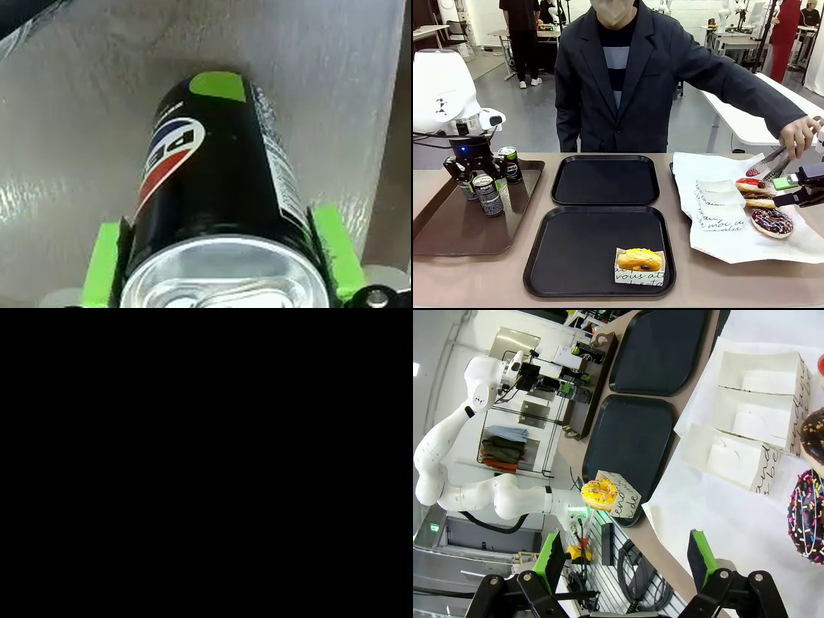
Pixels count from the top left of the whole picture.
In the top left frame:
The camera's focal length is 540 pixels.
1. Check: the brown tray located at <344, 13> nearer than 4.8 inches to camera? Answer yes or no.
no
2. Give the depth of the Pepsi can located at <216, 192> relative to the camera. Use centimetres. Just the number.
13.0
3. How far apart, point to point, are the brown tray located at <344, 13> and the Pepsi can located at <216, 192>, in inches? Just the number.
4.8
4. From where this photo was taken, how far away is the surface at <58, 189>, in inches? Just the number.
10.2
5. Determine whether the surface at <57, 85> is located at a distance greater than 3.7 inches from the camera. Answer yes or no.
yes
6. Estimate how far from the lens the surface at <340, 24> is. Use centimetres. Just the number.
21.7
